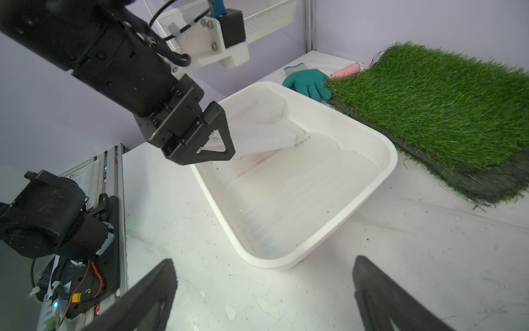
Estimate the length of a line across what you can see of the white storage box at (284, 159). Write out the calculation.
Real size: about 25.4 cm
Endpoints: (220, 223), (334, 110)
Apparent size = sqrt((334 - 220)^2 + (223 - 110)^2) = 161 px
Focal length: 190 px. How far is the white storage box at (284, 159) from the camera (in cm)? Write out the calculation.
Distance = focal length * real size / apparent size = 190 * 25.4 / 161 = 30.0 cm
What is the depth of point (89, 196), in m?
0.433
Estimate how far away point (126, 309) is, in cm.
6.5
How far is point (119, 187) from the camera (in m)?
0.434
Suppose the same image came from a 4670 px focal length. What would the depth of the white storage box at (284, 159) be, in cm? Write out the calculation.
Distance = focal length * real size / apparent size = 4670 * 25.4 / 161 = 736.8 cm
